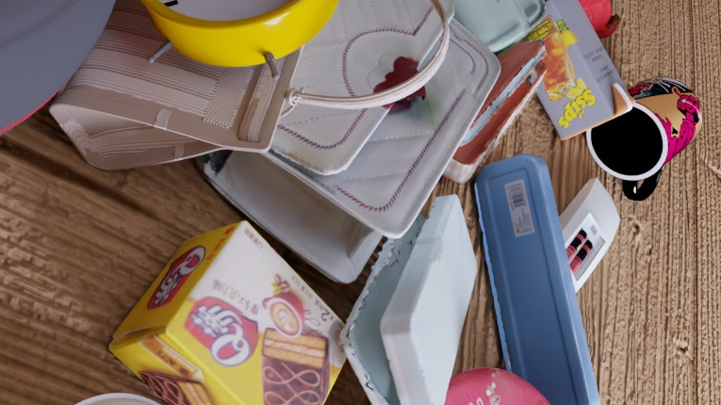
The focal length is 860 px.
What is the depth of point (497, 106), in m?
0.710
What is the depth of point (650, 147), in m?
0.837
